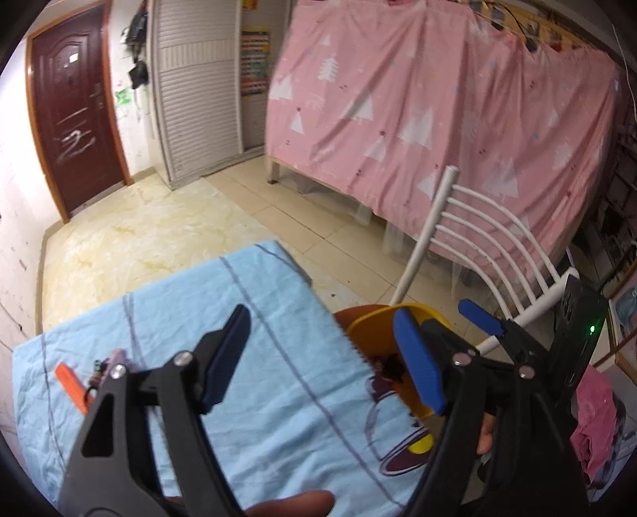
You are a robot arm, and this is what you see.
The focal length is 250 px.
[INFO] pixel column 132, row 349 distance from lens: 0.22 m
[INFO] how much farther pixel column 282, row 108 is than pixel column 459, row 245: 0.35 m
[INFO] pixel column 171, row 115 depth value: 1.40 m
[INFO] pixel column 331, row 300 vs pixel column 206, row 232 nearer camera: Pixel column 331, row 300
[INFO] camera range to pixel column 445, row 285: 1.28 m
